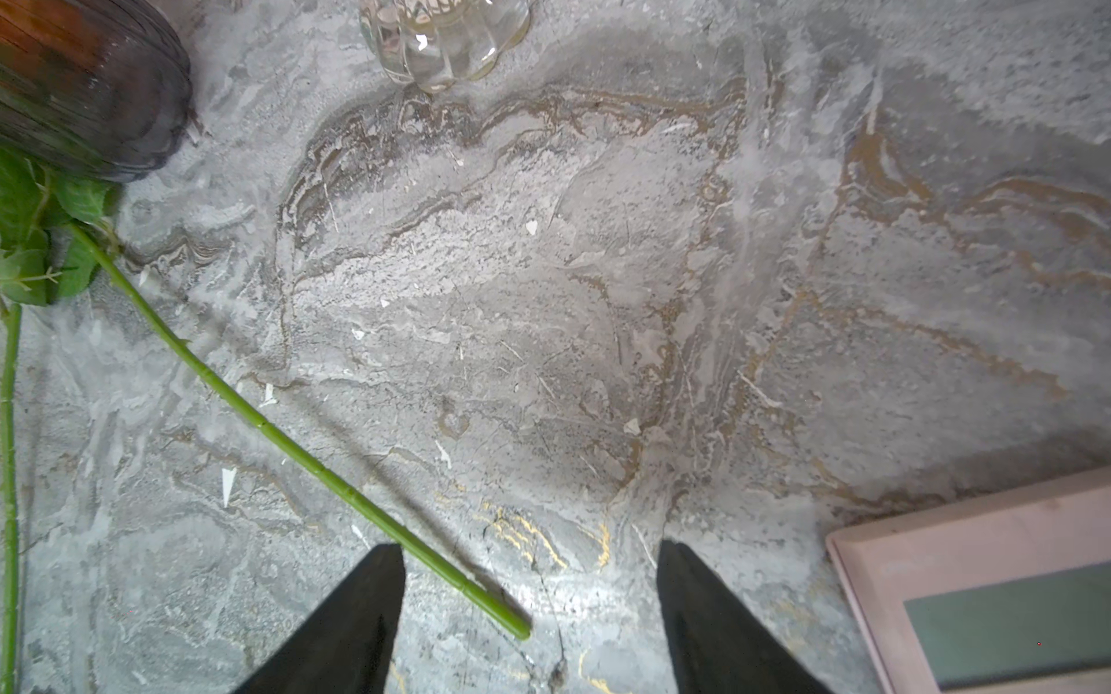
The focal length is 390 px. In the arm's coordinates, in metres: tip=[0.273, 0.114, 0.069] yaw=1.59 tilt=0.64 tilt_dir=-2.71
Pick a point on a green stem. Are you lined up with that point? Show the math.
Green stem: at (507, 617)
Where the gripper would land if lowered straight down: (579, 499)
Error right in the picture: about -0.028 m
Error up in the picture: about -0.043 m
Picture right, in the arm's axes = (cos(yaw), sin(yaw)) = (cos(1.59), sin(1.59)) = (-0.019, 1.000)
Picture up, in the arm's axes = (-sin(yaw), cos(yaw)) = (-1.000, -0.019)
Move = error right * picture right + error up * picture up = -0.028 * (-0.019, 1.000) + (-0.043) * (-1.000, -0.019) = (0.044, -0.027) m
Target = tip + move = (0.273, 0.114) + (0.044, -0.027) = (0.317, 0.087) m
Length of the move = sqrt(0.044^2 + (-0.027)^2) = 0.052 m
Lined up (within 0.02 m)? 0.052 >= 0.02, so no
